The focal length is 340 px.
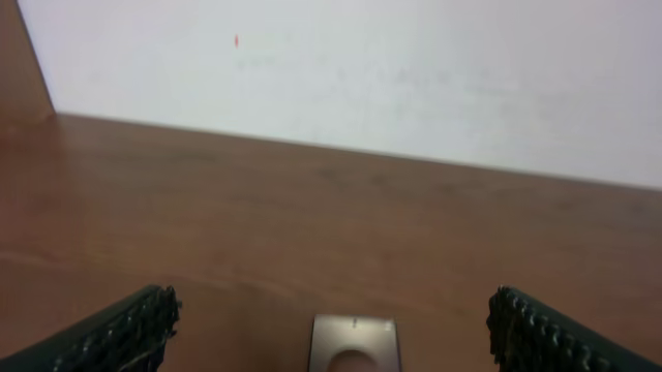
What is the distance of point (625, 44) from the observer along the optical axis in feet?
1.719

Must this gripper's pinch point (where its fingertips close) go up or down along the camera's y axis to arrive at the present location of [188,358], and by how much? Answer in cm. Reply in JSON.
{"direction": "down", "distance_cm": 10.5}

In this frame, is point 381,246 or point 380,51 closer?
point 381,246

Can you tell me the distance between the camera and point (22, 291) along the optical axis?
30.0 centimetres

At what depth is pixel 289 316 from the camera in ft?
1.020

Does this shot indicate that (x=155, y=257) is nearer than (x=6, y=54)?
Yes

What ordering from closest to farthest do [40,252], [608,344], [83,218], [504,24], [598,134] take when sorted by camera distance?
[608,344], [40,252], [83,218], [504,24], [598,134]

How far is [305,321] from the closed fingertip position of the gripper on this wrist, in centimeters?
23.4

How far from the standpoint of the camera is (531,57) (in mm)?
538

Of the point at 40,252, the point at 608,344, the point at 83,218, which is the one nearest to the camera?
the point at 608,344

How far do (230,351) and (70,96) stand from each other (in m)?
0.592

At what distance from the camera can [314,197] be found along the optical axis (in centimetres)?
48.0

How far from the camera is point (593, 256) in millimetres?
442

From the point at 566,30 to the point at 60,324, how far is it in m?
0.731

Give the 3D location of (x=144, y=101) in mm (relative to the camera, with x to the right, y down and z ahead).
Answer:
(-340, -152, 599)

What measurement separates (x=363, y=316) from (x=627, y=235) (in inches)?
17.66

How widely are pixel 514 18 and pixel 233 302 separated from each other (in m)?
0.558

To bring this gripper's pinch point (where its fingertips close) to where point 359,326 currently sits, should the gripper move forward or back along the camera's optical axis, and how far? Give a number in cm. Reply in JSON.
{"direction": "forward", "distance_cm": 20.7}

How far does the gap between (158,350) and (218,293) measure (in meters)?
0.248

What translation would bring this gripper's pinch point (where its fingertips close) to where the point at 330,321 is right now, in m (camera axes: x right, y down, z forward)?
(-0.002, 0.089, 0.208)

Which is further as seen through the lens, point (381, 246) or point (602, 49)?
point (602, 49)

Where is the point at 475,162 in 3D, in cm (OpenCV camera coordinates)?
(26.9, -4.5, 63.7)

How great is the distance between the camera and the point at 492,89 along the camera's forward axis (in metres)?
0.563

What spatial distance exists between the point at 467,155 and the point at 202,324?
528mm

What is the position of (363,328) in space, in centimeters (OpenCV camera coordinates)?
(2.7, 12.7, 30.0)

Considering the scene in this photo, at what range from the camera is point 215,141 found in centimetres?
59.2

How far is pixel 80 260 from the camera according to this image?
0.336 meters
